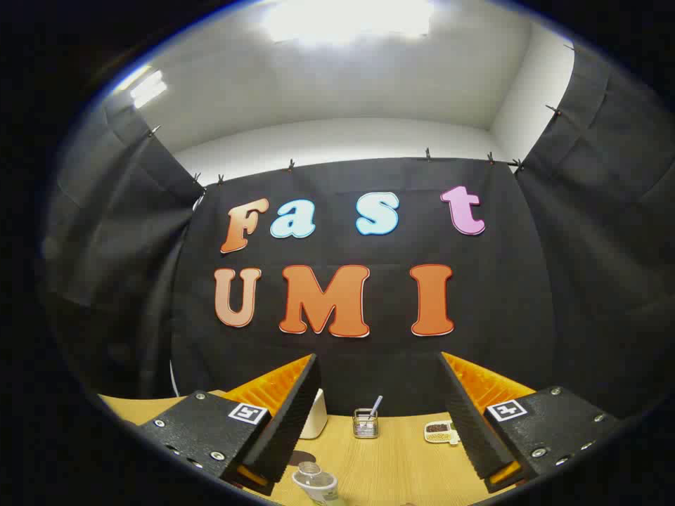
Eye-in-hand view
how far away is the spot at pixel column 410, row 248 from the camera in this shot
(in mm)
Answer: 843mm.
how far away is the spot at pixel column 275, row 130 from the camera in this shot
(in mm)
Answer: 2254mm.
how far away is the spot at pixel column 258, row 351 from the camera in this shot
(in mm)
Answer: 821mm.
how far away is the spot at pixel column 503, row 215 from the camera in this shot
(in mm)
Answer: 822mm.
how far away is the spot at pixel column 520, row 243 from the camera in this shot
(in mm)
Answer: 737mm.
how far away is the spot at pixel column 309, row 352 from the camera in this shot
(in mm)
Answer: 759mm.
